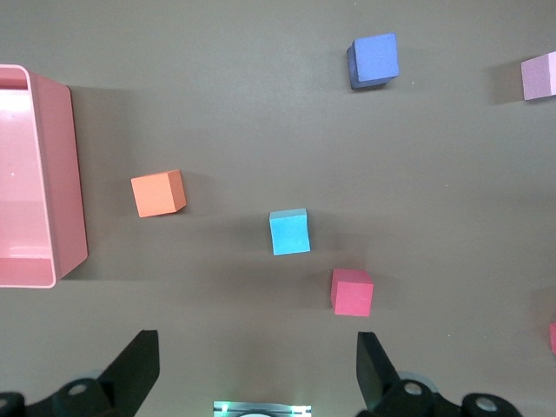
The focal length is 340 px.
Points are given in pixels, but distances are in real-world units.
(1) what is distance between point column 345, row 116 and point column 241, row 204
A rough figure will do.
Solution: 23 cm
(2) the depth at point column 193, row 36? A rough figure will do.
Solution: 53 cm
(3) Guess how far point column 241, row 204 is from the lens. A rough figure will do.
Solution: 59 cm
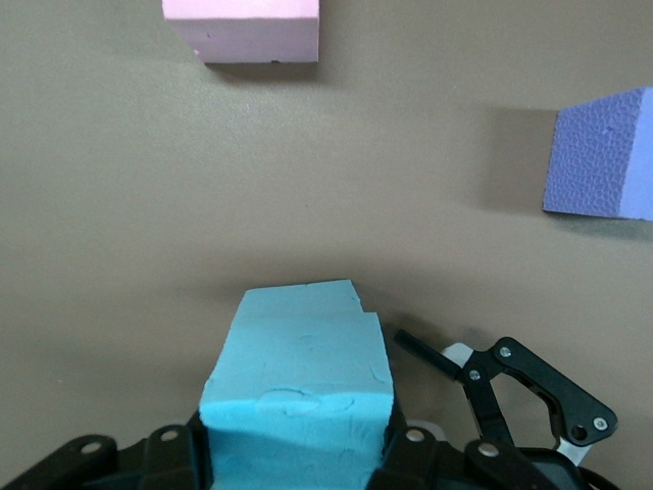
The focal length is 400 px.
(4) what is distance between point column 204, row 51 and point column 316, row 433
A rough figure will do.
Solution: 18 cm
(5) the depth at point column 143, row 357? A rough figure will do.
Solution: 24 cm
(6) Guess how far point column 54, row 250 is from the lens. A rough figure will do.
Solution: 23 cm
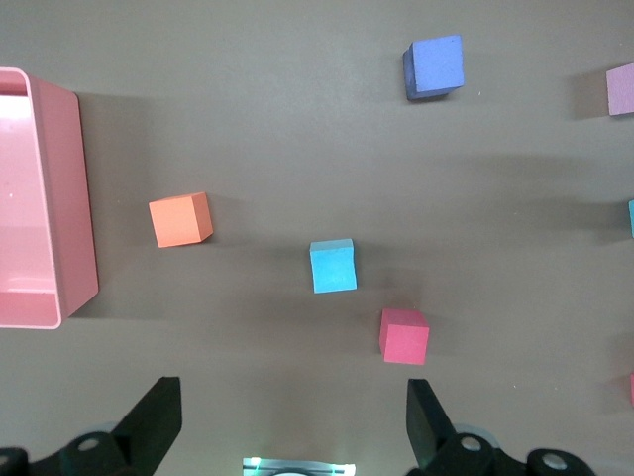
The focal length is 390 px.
(7) what is distance between point column 109, row 232 and point column 559, row 180
A rough figure will do.
Solution: 67 cm
(8) the depth at point column 391, row 271? A rough figure will do.
Solution: 59 cm
(9) Guess how far point column 559, row 180 is from the lens. A rough figure will do.
Solution: 55 cm
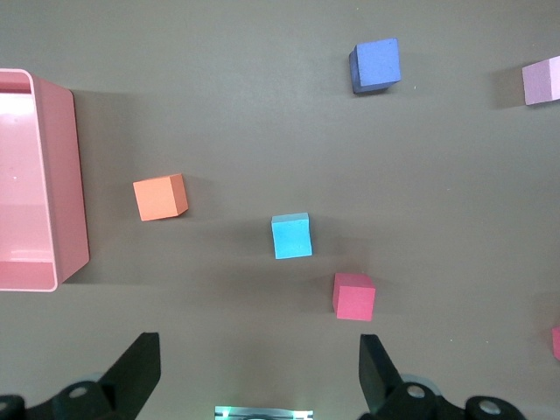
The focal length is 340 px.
(10) what is distance between point column 148, row 381 and point column 276, row 138
A rough figure will do.
Solution: 47 cm
(11) the depth at point column 17, row 255? A rough figure will do.
Solution: 61 cm
(12) Guess how far point column 94, row 171 is from the lens. A rough figure will do.
Solution: 58 cm
